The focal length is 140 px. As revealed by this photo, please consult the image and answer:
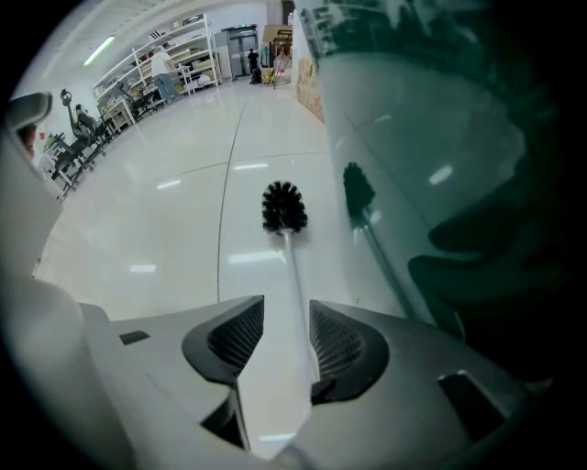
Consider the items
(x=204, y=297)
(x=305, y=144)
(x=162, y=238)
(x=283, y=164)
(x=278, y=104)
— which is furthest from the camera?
(x=278, y=104)

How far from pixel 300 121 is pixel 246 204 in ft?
1.731

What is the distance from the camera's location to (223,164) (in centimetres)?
35.7

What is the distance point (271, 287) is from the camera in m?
0.208

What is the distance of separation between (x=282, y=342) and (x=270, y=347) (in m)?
0.019

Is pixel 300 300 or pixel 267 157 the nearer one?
pixel 300 300

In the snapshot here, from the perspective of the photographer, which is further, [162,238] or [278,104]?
[278,104]

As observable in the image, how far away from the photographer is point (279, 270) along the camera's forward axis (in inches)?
8.73

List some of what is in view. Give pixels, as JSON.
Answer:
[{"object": "dark green bathtub", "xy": [432, 139]}]

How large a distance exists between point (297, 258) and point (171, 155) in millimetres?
628

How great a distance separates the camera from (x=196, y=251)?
0.749 ft

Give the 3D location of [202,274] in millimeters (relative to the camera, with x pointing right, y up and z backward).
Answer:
(-151, -79, -208)

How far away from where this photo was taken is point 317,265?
0.739 feet

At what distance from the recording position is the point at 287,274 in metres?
0.219

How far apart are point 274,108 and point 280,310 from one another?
968mm

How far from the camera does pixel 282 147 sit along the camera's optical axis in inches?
15.82

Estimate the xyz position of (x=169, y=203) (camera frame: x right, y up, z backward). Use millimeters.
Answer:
(-310, 64, -285)

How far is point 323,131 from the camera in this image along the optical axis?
486 millimetres
